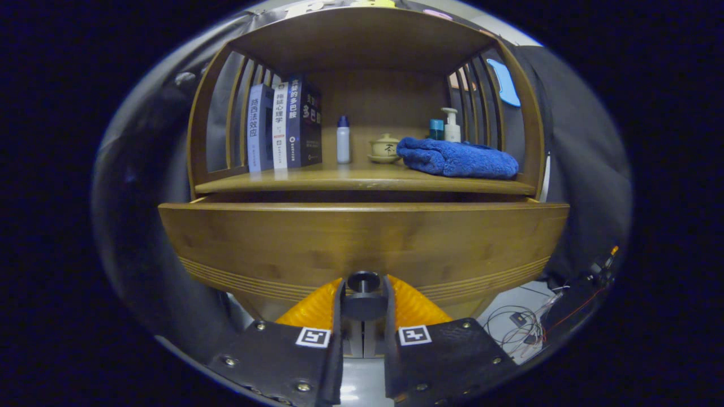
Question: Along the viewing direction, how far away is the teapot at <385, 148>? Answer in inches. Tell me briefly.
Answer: It's roughly 15.6 in from the lens.

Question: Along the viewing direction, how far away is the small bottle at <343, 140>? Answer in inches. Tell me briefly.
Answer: It's roughly 16.0 in from the lens.

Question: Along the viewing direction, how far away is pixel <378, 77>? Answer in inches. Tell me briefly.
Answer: It's roughly 16.6 in from the lens.

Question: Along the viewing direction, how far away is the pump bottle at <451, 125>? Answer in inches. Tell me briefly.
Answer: It's roughly 15.4 in from the lens.

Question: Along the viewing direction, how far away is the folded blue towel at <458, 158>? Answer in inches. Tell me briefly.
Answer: It's roughly 8.1 in from the lens.

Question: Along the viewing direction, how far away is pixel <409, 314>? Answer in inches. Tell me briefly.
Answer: It's roughly 3.3 in from the lens.

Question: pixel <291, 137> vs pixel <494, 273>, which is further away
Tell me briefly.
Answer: The farther one is pixel <291, 137>.

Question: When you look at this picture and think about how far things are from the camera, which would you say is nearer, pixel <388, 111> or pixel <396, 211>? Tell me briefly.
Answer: Pixel <396, 211> sits closer.

